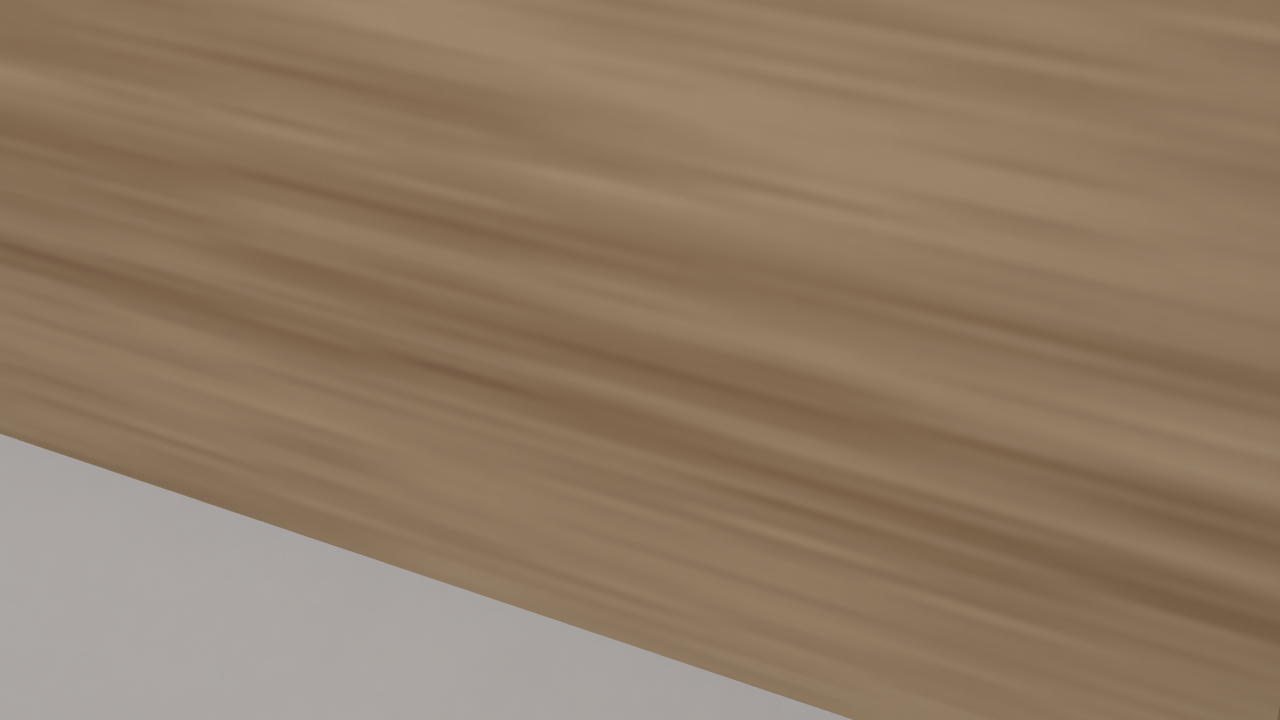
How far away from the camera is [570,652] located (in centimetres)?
34.8

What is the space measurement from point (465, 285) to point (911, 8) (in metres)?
0.10

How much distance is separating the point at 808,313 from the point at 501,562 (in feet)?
0.29

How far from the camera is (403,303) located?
338 mm

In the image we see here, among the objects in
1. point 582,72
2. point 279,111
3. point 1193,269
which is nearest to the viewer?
point 1193,269

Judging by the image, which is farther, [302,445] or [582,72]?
[302,445]

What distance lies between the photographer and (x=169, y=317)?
14.51 inches

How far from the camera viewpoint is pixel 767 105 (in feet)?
0.94

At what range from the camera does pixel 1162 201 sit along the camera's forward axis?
0.863 feet

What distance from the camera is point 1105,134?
0.26 metres

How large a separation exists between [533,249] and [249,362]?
0.07 meters

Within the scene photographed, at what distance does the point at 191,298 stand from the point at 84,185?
0.095 feet

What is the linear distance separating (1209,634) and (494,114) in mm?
135

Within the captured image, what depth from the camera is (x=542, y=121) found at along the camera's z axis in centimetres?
30.6

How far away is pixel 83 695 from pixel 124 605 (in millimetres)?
25

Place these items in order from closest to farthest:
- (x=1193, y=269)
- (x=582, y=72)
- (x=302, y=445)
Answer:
(x=1193, y=269), (x=582, y=72), (x=302, y=445)

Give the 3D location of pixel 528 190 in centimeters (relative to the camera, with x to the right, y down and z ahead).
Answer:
(-1.8, -2.7, 31.4)

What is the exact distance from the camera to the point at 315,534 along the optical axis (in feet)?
1.24

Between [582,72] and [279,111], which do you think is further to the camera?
[279,111]

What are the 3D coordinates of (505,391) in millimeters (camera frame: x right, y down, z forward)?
(-23, 5, 336)

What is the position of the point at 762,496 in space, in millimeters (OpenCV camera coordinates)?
(20, 22, 319)

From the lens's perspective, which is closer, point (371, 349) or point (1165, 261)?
point (1165, 261)

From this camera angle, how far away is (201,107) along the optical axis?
1.115ft
